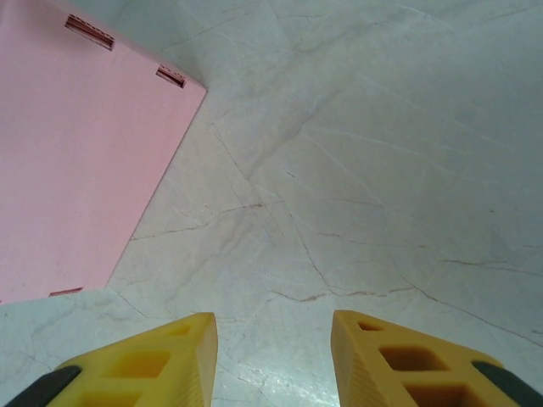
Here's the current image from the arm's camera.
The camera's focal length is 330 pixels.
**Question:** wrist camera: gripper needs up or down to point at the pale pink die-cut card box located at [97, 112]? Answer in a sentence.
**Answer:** To line up on the pale pink die-cut card box, the camera view shows the gripper should go up.

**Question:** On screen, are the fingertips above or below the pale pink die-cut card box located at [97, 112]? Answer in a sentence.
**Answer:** In the image, the fingertips are below the pale pink die-cut card box located at [97, 112].

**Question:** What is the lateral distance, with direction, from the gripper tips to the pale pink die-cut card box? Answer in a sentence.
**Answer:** The arm's lateral step to align the jaws with the pale pink die-cut card box is 0.079 meters left.

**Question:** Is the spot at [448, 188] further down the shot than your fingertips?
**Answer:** No.

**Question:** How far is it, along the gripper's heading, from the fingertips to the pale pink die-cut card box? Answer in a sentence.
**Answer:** The forward offset of the pale pink die-cut card box from the gripper's fingertips along the gripper's axis is 0.085 meters.

